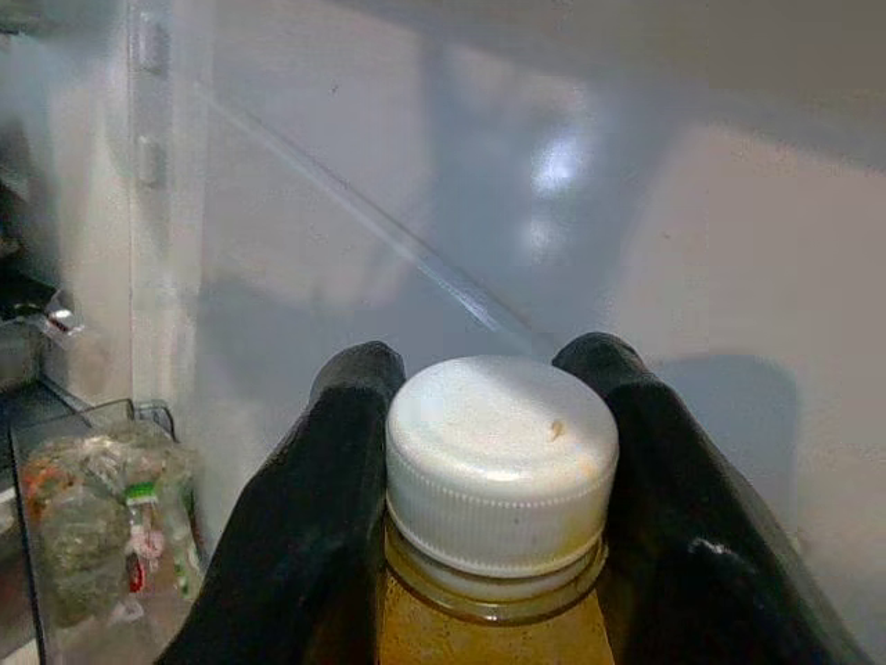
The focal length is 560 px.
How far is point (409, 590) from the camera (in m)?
0.068
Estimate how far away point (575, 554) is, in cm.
6.4
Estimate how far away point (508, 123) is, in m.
0.193
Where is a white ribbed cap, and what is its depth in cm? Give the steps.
Location: (503, 444)
Opposite edges: (388, 466), (615, 466)
Size in the image = 615 − 388 = 227 px
Real size ≈ 2.6 cm
Depth = focal length × real size ÷ size in the image = 560 × 2.6 ÷ 227 = 6.4 cm
